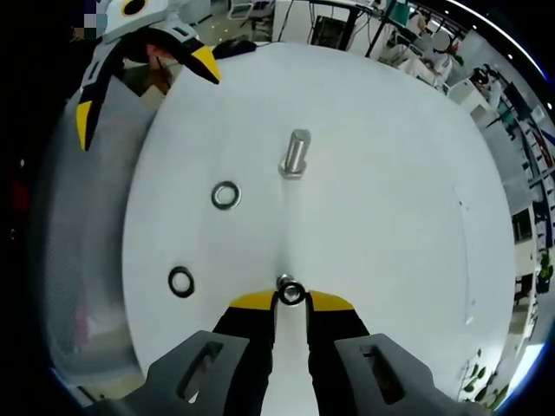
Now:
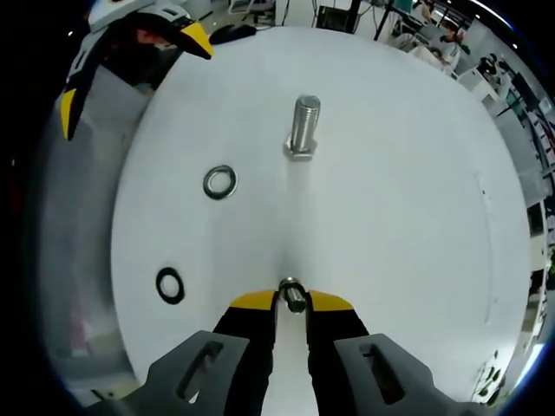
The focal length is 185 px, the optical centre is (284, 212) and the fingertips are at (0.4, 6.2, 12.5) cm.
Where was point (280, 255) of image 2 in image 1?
[278, 259]
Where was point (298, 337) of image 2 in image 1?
[298, 337]
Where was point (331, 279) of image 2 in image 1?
[320, 279]
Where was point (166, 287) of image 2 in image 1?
[178, 283]
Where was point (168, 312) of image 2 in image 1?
[179, 305]
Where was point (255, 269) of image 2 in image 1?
[255, 269]
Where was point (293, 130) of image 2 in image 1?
[287, 154]
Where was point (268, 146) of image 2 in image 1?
[266, 165]
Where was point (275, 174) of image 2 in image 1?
[272, 189]
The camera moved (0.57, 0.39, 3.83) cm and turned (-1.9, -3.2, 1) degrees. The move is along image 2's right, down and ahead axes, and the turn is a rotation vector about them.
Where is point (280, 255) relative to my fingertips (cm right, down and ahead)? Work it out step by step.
Same point in image 1: (278, 259)
Lens distortion: small
With the camera's turn undone = (278, 259) rotated by (1.9, 3.2, -1) degrees = (289, 253)
Disparity in x = 289 - 280 = 9 px, too small to triangulate
Depth by eye ~ 15.3 cm
Right of the camera = (x - centre x) * depth / focal length = (280 - 284) * 15.3 / 185 = -0.3 cm
Down from the camera = (y - centre y) * depth / focal length = (255 - 212) * 15.3 / 185 = 3.6 cm
From the fingertips = (right, down, depth) - fingertips = (-0.3, 3.6, 15.3) - (0.4, 6.2, 12.5) = (-0.7, -2.6, 2.8) cm
Between the fingers? no
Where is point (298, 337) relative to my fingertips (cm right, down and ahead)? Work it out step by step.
Same point in image 1: (298, 337)
Lens distortion: too large to triangulate
Depth by eye ~ 13.4 cm
Right of the camera ~ 1.3 cm
Down from the camera ~ 11.0 cm
From the fingertips = (right, down, depth) - fingertips = (1.3, 11.0, 13.4) - (0.4, 6.2, 12.5) = (0.9, 4.8, 0.9) cm
Between the fingers? no
